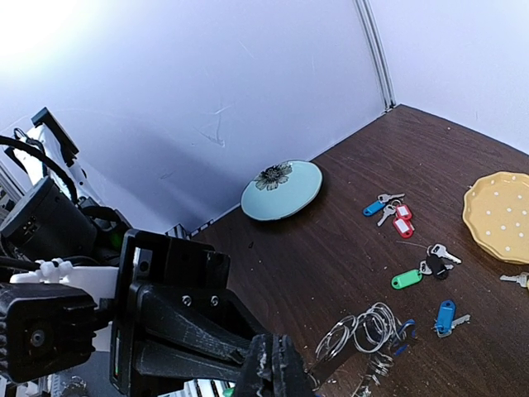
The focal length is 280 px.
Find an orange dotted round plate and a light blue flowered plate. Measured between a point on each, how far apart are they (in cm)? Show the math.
Orange dotted round plate: pixel (497, 202), depth ≈ 37.4 cm
Light blue flowered plate: pixel (282, 189), depth ≈ 65.7 cm
Offset in the image plane ≈ 36.5 cm
Depth offset = 65.7 - 37.4 = 28.3 cm
Straight-line distance = sqrt(offset in the image plane^2 + depth offset^2) = sqrt(36.5^2 + 28.3^2) = 46.2 cm
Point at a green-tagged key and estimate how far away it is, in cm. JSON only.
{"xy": [410, 277], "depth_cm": 37.4}
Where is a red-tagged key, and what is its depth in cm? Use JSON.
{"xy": [405, 227], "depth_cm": 44.2}
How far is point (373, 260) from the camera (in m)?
0.429
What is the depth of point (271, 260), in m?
0.520
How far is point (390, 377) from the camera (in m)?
0.284
